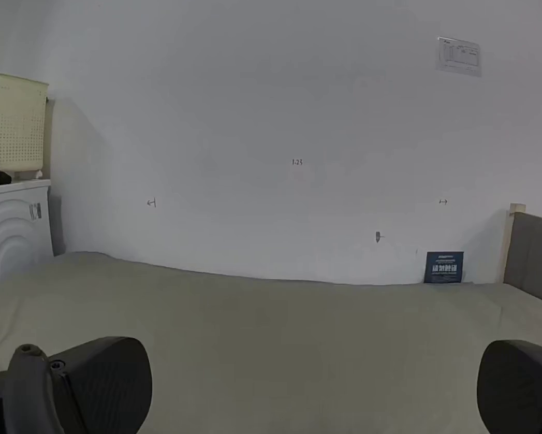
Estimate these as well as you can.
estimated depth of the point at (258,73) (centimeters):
110.8
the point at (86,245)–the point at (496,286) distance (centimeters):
194.1
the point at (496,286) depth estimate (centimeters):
93.4
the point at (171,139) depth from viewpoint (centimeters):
121.5
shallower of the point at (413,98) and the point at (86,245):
point at (413,98)
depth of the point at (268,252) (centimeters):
122.0
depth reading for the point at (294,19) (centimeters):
104.4
